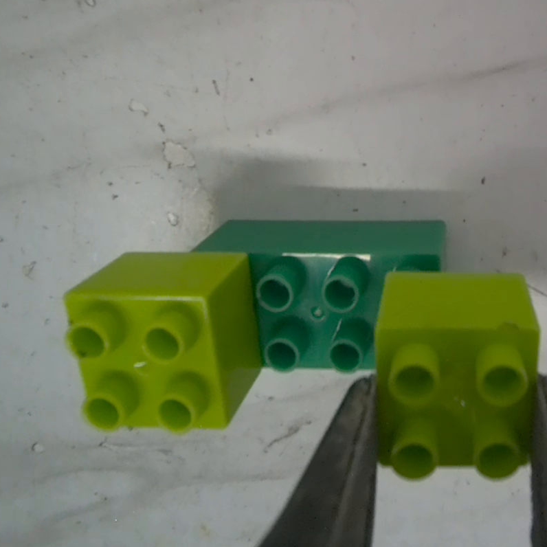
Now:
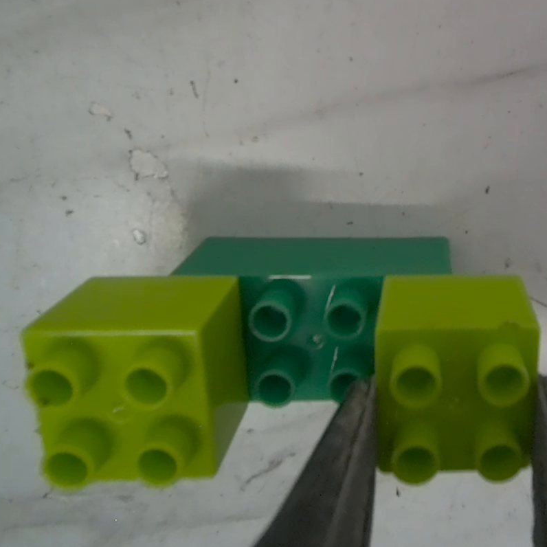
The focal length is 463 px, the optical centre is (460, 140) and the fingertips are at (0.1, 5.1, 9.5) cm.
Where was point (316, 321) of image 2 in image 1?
[316, 294]
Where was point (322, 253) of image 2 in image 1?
[327, 235]
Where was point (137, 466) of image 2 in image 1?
[159, 414]
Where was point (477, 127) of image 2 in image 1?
[471, 120]
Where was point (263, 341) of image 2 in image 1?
[269, 311]
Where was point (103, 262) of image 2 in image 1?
[143, 241]
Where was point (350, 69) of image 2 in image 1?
[352, 66]
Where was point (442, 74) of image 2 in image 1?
[438, 70]
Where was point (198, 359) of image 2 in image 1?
[206, 322]
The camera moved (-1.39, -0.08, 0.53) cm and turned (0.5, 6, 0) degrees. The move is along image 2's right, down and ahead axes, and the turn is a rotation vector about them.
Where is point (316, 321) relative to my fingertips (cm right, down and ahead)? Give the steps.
Match in image 1: (316, 294)
Lens distortion: small
With the camera's turn undone = (316, 294) rotated by (-0.5, -6, 0) degrees = (260, 305)
Shift in x = 260 - 316 = -56 px
Pixels from centre = 260 - 460 = -200 px
Depth = (focal length * move right - pixels from centre * move ahead) / shift = (463 * (-1.39) - (-200) * 0.53) / (-56) = (-643.57 - (-106)) / (-56) = -537.57 / (-56) = 9.6 cm
Right of the camera ≈ -3.0 cm
Down from the camera ≈ 3.5 cm
Offset = (right, down, depth) - fingertips = (-3.0, 3.5, 9.6) - (0.1, 5.1, 9.5) = (-3.1, -1.6, 0.1) cm
Is that point where the fingertips would close? maybe
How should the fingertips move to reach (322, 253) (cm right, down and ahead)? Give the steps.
Match in image 1: (327, 235)
Lens distortion: small
With the camera's turn undone = (327, 235) rotated by (-0.5, -6, 0) degrees = (272, 243)
Shift in x = 272 - 322 = -50 px
Pixels from centre = 272 - 460 = -188 px
Depth = (focal length * move right - pixels from centre * move ahead) / shift = (463 * (-1.39) - (-188) * 0.53) / (-50) = (-643.57 - (-99.64)) / (-50) = -543.93 / (-50) = 10.9 cm
Right of the camera ≈ -3.2 cm
Down from the camera ≈ 2.5 cm
Offset = (right, down, depth) - fingertips = (-3.2, 2.5, 10.9) - (0.1, 5.1, 9.5) = (-3.3, -2.6, 1.4) cm
Is that point where the fingertips would close? no
